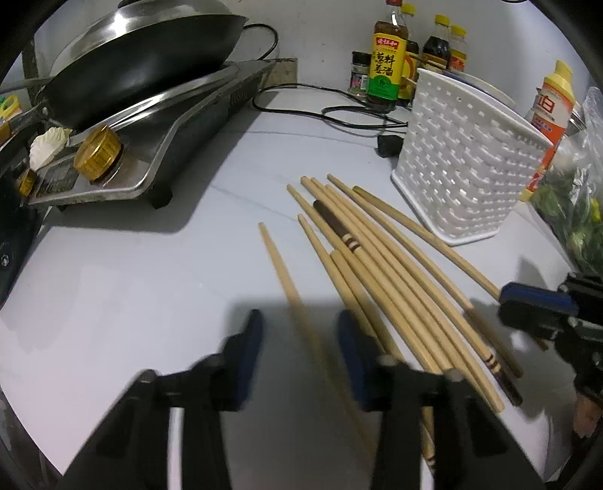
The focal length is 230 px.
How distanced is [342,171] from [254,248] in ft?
0.398

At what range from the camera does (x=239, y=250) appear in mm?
161

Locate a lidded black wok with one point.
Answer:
(132, 63)

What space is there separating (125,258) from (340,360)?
18.4 centimetres

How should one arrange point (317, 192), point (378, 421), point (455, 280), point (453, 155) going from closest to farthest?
point (378, 421), point (453, 155), point (455, 280), point (317, 192)

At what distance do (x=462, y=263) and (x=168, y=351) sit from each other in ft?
0.718

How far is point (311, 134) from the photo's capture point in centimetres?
26.7

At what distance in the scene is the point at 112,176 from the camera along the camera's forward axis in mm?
115

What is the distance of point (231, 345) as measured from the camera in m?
0.088

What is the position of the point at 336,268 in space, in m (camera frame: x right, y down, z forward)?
(0.024, 0.008, 0.149)

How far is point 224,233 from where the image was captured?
0.171 meters

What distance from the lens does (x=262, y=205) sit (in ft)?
0.613

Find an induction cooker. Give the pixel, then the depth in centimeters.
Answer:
[150,136], 12.4 centimeters

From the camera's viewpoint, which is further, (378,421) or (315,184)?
(315,184)

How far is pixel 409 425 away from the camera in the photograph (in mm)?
45

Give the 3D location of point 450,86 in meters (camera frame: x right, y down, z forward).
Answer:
(0.100, -0.112, 0.096)

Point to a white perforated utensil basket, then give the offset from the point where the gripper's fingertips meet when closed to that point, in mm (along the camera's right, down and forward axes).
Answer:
(463, 158), offset (109, -100, -17)

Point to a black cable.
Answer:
[323,112]

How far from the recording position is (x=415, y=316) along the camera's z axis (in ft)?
0.411

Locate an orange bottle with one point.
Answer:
[550, 112]

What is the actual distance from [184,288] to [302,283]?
8.1 centimetres

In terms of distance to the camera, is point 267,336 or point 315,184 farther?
point 315,184
